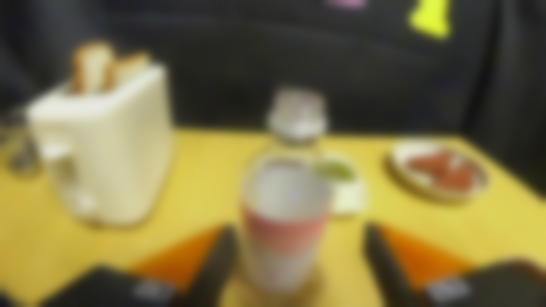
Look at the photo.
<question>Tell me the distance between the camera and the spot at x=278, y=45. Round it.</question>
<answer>About 0.52 metres.</answer>
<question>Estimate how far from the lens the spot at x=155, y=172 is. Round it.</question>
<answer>About 0.31 metres.</answer>
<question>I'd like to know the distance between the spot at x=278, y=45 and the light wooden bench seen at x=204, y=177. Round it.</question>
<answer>About 0.36 metres.</answer>
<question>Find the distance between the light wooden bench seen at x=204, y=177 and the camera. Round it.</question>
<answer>About 0.38 metres.</answer>
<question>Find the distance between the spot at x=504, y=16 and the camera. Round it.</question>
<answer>About 0.51 metres.</answer>
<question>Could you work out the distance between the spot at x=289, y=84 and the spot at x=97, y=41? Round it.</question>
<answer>About 0.48 metres.</answer>
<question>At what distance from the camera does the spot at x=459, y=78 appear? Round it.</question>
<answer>About 0.66 metres.</answer>
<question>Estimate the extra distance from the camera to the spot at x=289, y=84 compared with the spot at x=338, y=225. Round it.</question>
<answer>About 0.28 metres.</answer>
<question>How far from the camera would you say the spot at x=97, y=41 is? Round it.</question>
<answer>About 0.43 metres.</answer>
